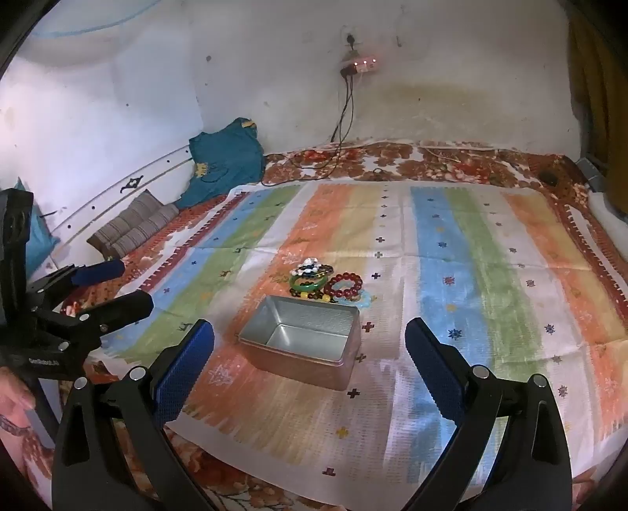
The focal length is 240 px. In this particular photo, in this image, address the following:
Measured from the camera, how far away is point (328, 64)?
0.837 m

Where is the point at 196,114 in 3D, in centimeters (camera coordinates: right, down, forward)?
(-71.6, -86.9, 115.9)

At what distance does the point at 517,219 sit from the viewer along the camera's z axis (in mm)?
495

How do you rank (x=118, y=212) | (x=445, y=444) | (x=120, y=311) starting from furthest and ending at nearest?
(x=118, y=212) > (x=445, y=444) > (x=120, y=311)

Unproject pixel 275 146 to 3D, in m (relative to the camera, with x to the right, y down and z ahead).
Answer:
(-0.207, -0.599, 1.196)

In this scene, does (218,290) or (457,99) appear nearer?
(218,290)

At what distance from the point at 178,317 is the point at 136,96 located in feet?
3.927

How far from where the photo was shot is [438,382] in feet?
0.246

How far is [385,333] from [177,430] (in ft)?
1.085

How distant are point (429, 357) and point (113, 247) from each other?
99.8 cm

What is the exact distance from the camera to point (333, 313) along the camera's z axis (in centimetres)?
32.9

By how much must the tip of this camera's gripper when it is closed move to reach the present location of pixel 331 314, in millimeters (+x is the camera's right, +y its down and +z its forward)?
(24, 44, 202)

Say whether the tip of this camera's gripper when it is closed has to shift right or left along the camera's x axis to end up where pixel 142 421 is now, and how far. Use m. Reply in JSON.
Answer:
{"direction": "left", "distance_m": 0.050}

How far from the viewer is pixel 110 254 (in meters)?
0.663

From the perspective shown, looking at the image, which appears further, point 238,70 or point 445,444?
point 238,70

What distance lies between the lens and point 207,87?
3.535 ft

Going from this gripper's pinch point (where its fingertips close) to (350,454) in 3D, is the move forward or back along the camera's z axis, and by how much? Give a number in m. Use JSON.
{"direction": "forward", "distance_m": 0.066}

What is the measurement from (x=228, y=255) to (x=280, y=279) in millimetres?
183

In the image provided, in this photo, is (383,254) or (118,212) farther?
(118,212)

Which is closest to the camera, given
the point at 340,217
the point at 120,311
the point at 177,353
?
the point at 177,353

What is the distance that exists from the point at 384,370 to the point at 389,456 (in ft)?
0.390

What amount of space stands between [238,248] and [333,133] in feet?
2.585

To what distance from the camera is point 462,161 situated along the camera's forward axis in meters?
0.775

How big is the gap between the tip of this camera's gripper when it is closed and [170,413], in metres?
0.088

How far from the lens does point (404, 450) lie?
0.606 feet

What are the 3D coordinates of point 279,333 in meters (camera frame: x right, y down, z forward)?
(-0.055, 0.122, 0.369)

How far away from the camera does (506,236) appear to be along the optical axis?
0.454 meters
